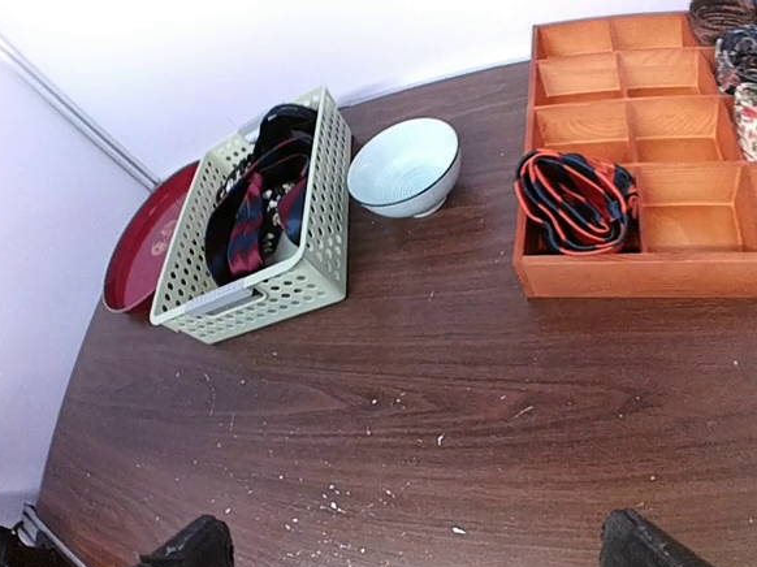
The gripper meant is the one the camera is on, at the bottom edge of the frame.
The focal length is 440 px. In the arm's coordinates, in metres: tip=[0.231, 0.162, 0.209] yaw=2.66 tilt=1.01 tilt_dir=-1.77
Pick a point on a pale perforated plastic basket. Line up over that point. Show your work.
Pale perforated plastic basket: at (306, 278)
Spot straight below the gripper: (544, 540)
Error right in the picture ≈ -0.164 m
Error up in the picture ≈ 0.217 m
Picture right, in the arm's axes = (cos(yaw), sin(yaw)) = (cos(2.66), sin(2.66)) = (-0.886, 0.463)
Picture up, in the arm's axes = (-sin(yaw), cos(yaw)) = (-0.463, -0.886)
Move = error right × picture right + error up × picture up = -0.164 × (-0.886, 0.463) + 0.217 × (-0.463, -0.886) = (0.045, -0.268) m
Target = tip + move = (0.231, 0.162) + (0.045, -0.268) = (0.276, -0.106) m
Length of the move = √(0.045² + (-0.268)²) = 0.272 m
Already lined up (within 0.02 m)? 0.272 ≥ 0.02, so no
